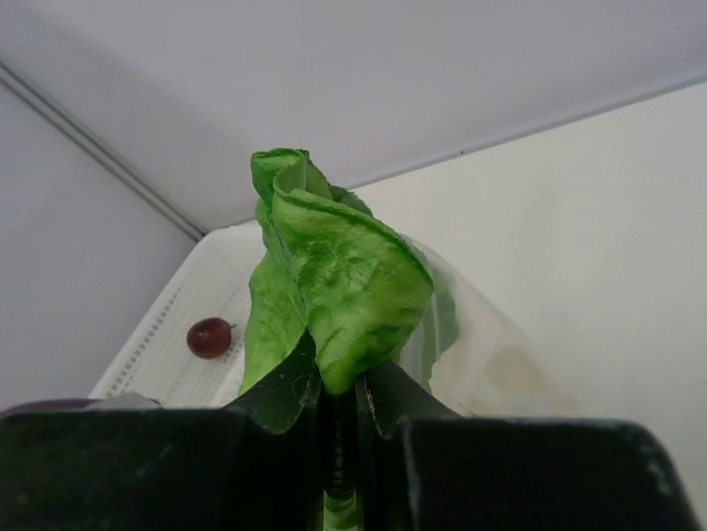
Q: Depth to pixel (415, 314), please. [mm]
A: Pixel (415, 314) lies at roughly 90 millimeters from the camera.
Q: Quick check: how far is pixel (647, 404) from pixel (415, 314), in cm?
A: From pixel (647, 404) to pixel (415, 314) it is 31.2 centimeters.
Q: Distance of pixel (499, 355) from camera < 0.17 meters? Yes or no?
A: no
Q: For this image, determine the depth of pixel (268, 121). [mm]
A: Pixel (268, 121) is at a depth of 679 millimeters.
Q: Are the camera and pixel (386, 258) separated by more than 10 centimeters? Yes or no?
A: no
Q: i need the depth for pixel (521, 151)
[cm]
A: The depth of pixel (521, 151) is 54.8 centimeters.
